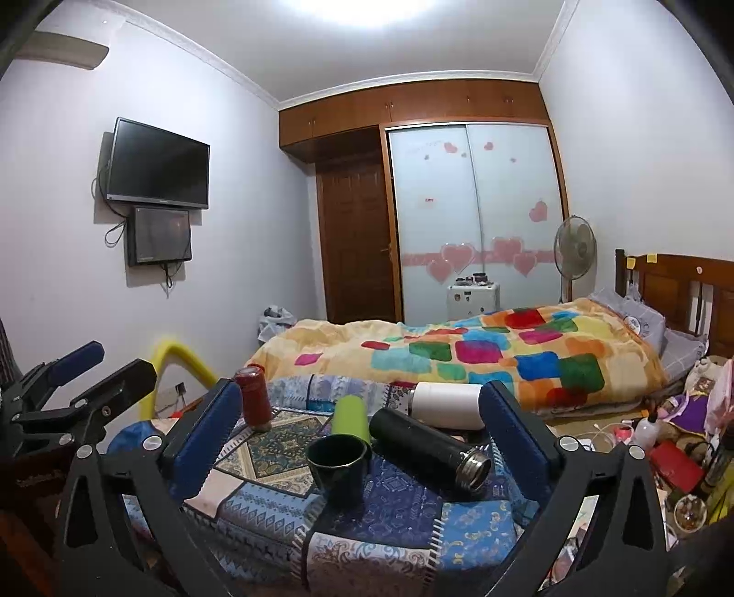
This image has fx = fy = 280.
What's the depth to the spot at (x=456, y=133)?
200.9 cm
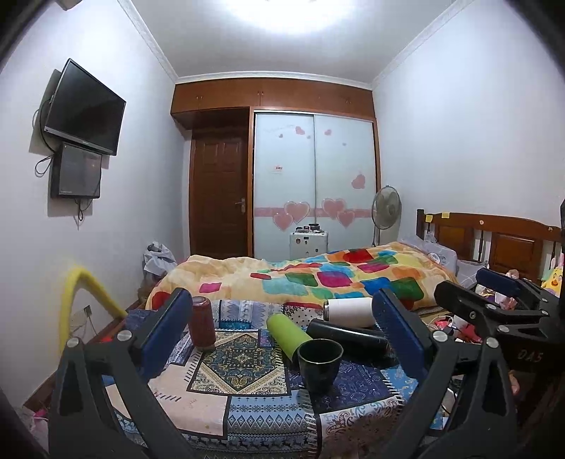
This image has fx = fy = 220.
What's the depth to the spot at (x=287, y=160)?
237.1 cm
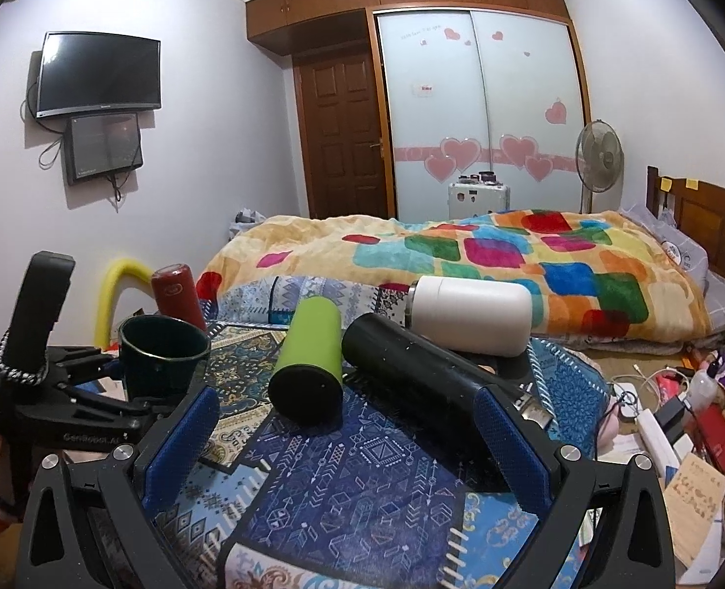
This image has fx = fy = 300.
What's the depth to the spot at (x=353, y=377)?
31.8 cm
